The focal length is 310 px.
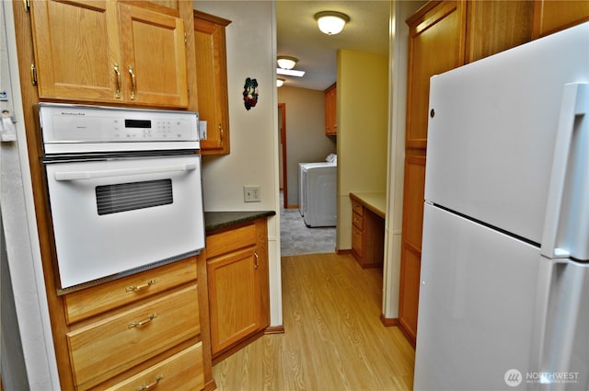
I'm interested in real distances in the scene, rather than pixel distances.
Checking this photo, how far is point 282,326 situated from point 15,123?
1.95m

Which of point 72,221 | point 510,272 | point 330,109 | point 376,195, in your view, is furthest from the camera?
point 330,109

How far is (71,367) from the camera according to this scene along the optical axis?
1225 mm

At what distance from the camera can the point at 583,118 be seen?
674mm

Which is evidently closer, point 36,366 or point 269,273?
point 36,366

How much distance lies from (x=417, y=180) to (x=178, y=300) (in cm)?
154

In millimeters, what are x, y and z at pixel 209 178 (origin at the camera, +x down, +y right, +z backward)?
(-111, -571, -2098)

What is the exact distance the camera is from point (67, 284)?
1155mm

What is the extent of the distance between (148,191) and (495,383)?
142 cm

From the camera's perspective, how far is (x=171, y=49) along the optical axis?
4.54ft

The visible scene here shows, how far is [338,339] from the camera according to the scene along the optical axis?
224 cm

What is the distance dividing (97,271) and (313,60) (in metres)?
3.63

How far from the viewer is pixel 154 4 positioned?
1.35 metres

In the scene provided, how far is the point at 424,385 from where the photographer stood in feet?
4.52

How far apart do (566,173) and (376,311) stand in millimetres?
2148

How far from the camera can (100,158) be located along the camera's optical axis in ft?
3.89

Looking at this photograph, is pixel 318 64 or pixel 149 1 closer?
pixel 149 1

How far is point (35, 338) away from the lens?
44.8 inches

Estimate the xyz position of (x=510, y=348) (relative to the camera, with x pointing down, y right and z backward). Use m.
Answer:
(0.44, 0.62, -0.89)

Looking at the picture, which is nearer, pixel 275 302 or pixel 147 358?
pixel 147 358

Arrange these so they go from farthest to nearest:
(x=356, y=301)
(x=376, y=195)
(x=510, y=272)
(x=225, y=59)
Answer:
(x=376, y=195), (x=356, y=301), (x=225, y=59), (x=510, y=272)

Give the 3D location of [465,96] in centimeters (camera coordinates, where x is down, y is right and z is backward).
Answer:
(-33, 57, -105)

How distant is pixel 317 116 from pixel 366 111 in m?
3.00
